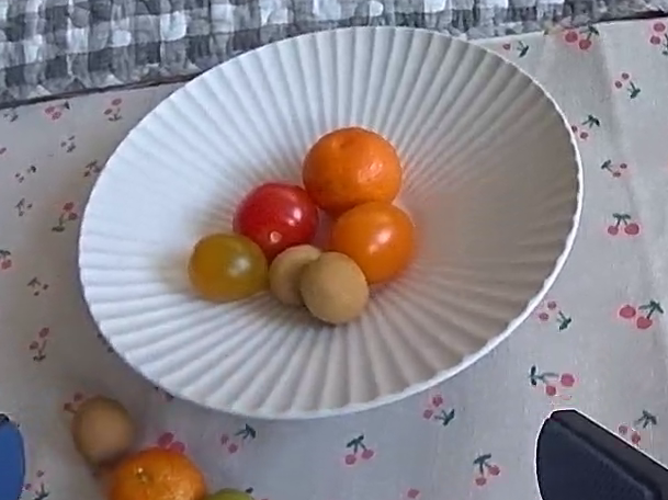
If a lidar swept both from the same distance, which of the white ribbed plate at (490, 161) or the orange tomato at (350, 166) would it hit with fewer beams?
the orange tomato
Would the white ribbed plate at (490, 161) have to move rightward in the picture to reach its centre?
no
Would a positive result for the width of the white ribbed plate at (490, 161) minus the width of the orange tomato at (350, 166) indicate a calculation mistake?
no
